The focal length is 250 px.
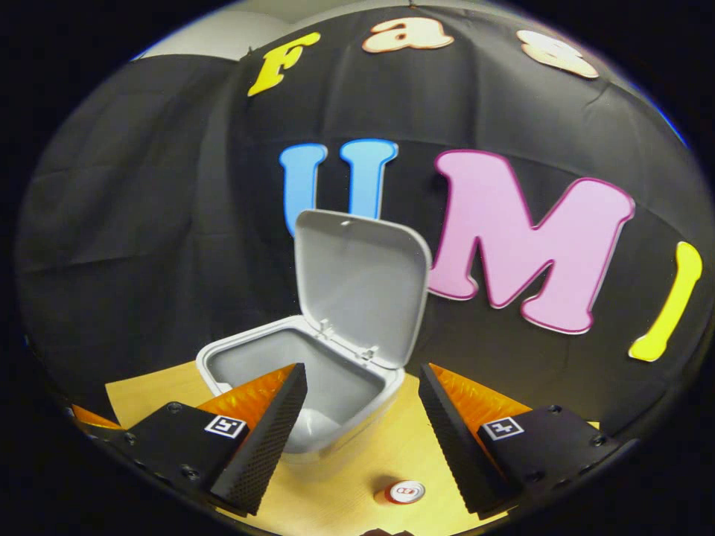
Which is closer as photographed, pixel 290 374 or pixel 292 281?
pixel 290 374

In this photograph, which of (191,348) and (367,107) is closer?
(367,107)

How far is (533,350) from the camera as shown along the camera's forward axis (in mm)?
326

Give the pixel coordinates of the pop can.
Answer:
(404,492)

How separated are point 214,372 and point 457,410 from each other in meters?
0.306

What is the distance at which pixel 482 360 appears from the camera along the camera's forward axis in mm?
400

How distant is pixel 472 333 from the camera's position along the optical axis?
39.6 centimetres

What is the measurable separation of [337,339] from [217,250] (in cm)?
51.5

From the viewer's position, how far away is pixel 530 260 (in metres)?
0.298

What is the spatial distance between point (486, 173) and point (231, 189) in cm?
58.3

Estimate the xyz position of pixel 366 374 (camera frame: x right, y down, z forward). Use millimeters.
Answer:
(11, 156, 280)

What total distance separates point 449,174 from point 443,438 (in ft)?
1.263

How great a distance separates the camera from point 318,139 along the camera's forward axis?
18.24 inches

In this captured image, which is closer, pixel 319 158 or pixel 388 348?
pixel 388 348

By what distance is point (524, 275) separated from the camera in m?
0.311

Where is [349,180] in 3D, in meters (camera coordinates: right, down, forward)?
(-0.017, -0.220, 0.493)

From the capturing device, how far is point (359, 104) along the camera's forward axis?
0.415 meters

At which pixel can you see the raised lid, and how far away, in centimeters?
[358,287], 26.6 centimeters

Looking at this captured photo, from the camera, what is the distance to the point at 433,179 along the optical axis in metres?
0.373
